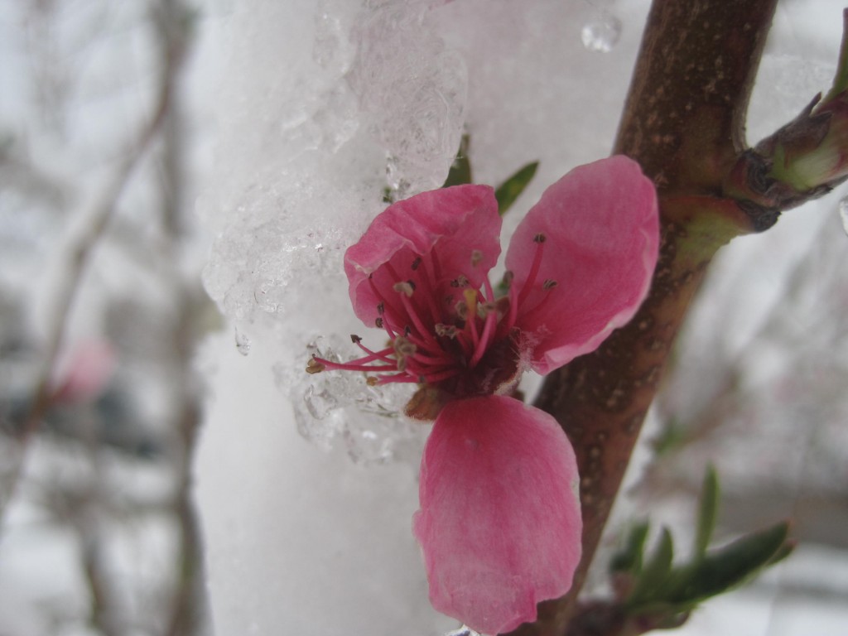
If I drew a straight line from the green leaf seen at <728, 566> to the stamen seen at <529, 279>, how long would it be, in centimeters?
I get 3.3 centimeters.

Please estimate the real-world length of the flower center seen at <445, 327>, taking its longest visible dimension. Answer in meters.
I'd say 0.019 meters.

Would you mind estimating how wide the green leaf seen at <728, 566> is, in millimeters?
Around 4 millimeters across.

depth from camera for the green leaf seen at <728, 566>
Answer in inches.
Maybe 2.9 inches.

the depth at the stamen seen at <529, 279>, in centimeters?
I'd say 5.9 centimeters.

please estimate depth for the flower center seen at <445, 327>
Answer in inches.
About 2.5 inches from the camera.

